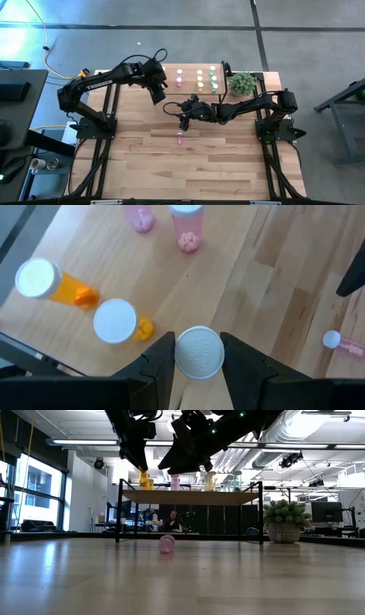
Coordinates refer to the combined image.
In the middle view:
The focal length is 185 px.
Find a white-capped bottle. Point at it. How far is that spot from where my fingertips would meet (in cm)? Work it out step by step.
Where the fingertips would meet: pixel (200, 341), depth: about 11.0 cm
White-capped bottle: pixel (199, 351), depth: about 9.3 cm
Ahead = object depth - fingertip depth = 9.3 - 11.0 = -1.7 cm
Right of the fingertips: about -0.2 cm
Down from the fingertips: about 0.2 cm
Total distance = sqrt(ahead^2 + right^2 + down^2) = sqrt((-1.7)^2 + (-0.2)^2 + 0.2^2) = 1.7 cm
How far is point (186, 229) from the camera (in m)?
0.15
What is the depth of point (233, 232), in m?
0.18
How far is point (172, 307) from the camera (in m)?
0.17
